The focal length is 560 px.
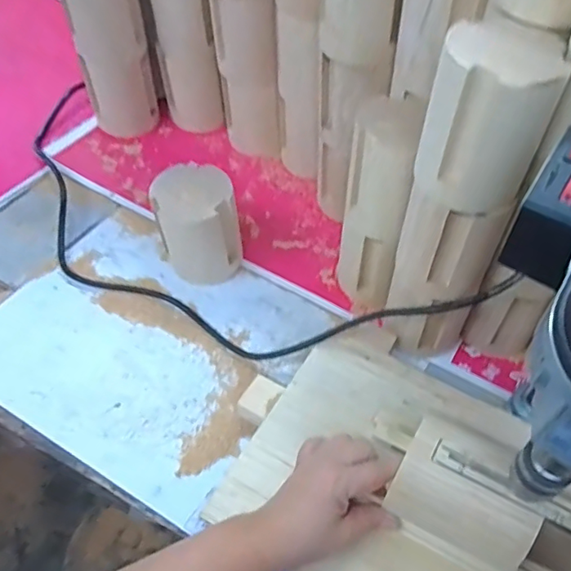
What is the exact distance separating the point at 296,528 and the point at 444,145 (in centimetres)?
27.7

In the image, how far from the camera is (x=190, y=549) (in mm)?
362

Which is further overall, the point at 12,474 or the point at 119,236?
the point at 12,474

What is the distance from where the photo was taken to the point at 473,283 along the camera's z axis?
450mm

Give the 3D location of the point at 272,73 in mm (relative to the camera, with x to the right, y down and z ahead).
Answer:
(-10, -233, 657)

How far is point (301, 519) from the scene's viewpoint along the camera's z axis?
0.368 meters

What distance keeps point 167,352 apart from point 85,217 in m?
0.211

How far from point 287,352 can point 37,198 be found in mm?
357

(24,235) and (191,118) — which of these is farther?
(191,118)

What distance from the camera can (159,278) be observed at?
2.027ft

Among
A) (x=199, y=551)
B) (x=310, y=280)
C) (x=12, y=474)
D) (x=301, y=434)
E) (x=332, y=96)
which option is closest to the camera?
(x=199, y=551)

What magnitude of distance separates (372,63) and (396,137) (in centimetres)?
10.7

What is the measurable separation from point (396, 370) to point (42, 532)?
3.102 feet

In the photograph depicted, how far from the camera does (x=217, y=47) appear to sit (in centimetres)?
65.7

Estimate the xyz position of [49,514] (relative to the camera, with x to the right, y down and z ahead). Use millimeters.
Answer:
(-473, 470, 1131)

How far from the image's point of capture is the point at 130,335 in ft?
1.868

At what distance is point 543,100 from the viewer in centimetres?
33.8

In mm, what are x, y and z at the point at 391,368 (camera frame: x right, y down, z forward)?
(101, 80, 508)

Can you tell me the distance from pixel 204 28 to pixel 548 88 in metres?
0.436

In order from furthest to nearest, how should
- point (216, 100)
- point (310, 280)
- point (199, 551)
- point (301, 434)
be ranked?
point (216, 100) > point (310, 280) > point (301, 434) > point (199, 551)

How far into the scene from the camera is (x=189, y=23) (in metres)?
0.662

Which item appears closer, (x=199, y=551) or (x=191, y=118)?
(x=199, y=551)

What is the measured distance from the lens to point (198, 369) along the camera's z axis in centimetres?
54.3
